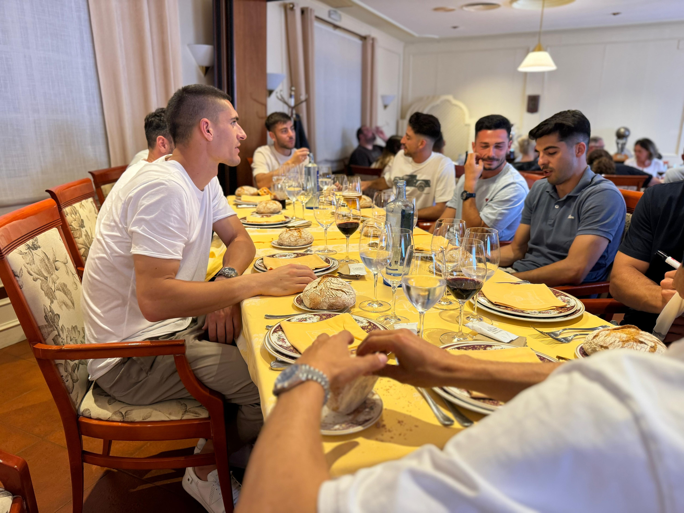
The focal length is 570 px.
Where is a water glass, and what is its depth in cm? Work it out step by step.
Position in the image: (423, 281)
Endpoints: (421, 338), (423, 250)
Span in pixels = sqrt((423 - 421)^2 + (338 - 250)^2) = 88 px
Actual span ≈ 18.5 cm
Depth = focal length * actual span / span in pixels = 570 * 18.5 / 88 = 119.8 cm
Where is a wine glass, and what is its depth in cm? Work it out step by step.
Position in the image: (462, 278)
Endpoints: (455, 341), (468, 239)
Span in pixels = sqrt((468 - 455)^2 + (341 - 239)^2) = 103 px
Actual span ≈ 23.5 cm
Depth = focal length * actual span / span in pixels = 570 * 23.5 / 103 = 130.0 cm
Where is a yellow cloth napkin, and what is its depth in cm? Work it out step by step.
Position in the image: (501, 355)
Endpoints: (447, 350), (538, 358)
Span in pixels = sqrt((538 - 447)^2 + (358 - 350)^2) = 91 px
Actual span ≈ 17.9 cm
Depth = focal length * actual span / span in pixels = 570 * 17.9 / 91 = 112.1 cm
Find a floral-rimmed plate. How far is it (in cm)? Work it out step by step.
Position in the image: (290, 350)
Endpoints: (265, 339), (386, 327)
Span in pixels = sqrt((386 - 265)^2 + (339 - 327)^2) = 122 px
Actual span ≈ 26.5 cm
Depth = focal length * actual span / span in pixels = 570 * 26.5 / 122 = 123.8 cm
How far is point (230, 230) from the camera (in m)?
2.11
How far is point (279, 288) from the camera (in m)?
1.56
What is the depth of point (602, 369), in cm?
70.5
